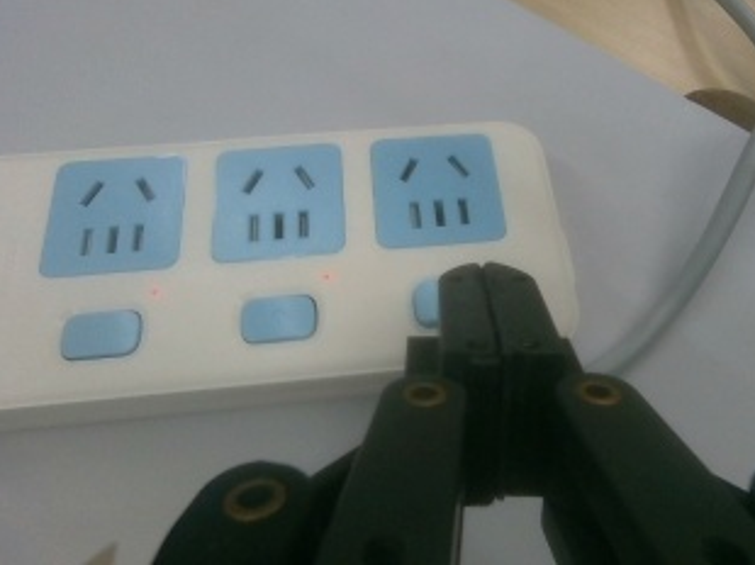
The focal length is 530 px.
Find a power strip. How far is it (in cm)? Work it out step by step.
Position in the image: (176, 278)
Endpoints: (231, 142), (251, 402)
Size in pixels = sqrt((251 - 231)^2 + (402 - 142)^2) = 261 px
Physical size ≈ 7.1 cm
Distance = focal length * physical size / size in pixels = 530 * 7.1 / 261 = 14.4 cm
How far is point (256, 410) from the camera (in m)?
0.15
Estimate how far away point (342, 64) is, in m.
0.20
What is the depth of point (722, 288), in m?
0.17
